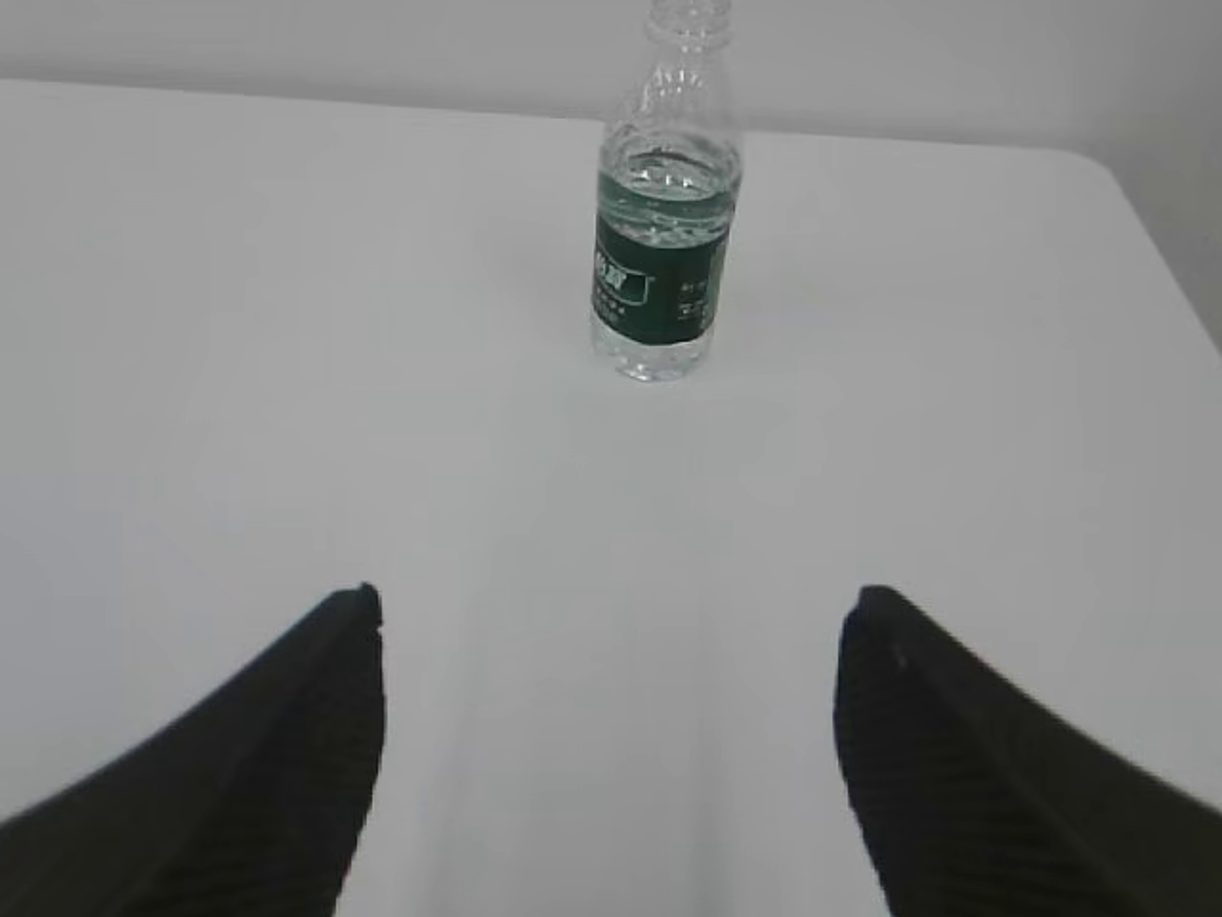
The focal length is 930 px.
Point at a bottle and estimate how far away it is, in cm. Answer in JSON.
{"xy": [673, 144], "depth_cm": 36.7}
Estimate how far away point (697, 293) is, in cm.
40.8
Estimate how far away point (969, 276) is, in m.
0.515
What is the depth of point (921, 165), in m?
0.590
